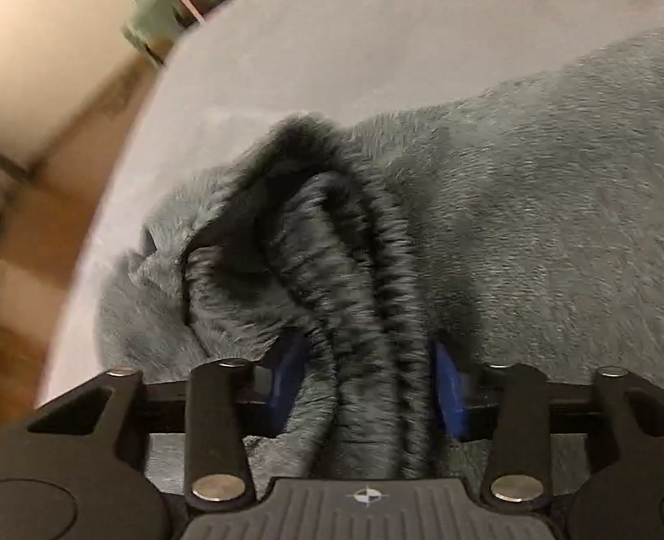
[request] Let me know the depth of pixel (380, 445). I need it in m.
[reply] 0.134 m
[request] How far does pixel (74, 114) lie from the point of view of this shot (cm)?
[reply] 313.0 cm
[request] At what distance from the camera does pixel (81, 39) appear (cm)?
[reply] 243.2 cm
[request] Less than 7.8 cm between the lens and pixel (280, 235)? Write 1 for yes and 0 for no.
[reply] 0
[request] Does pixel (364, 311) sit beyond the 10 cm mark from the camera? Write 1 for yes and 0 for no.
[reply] 1
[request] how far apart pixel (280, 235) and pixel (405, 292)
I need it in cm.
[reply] 4.1 cm
